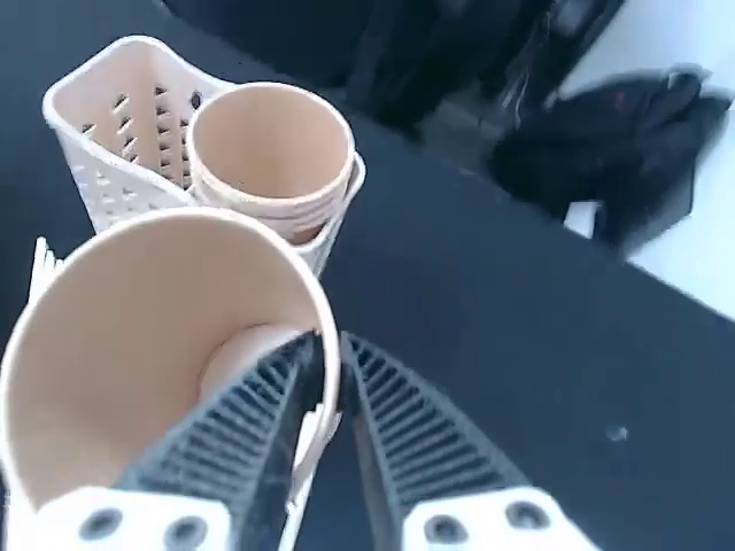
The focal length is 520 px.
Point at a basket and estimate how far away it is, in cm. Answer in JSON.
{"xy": [118, 114], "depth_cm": 29.7}
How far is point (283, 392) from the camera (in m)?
0.10
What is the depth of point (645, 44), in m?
1.03
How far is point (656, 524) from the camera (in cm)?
37.2
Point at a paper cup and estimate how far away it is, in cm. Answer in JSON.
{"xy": [269, 146], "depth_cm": 28.6}
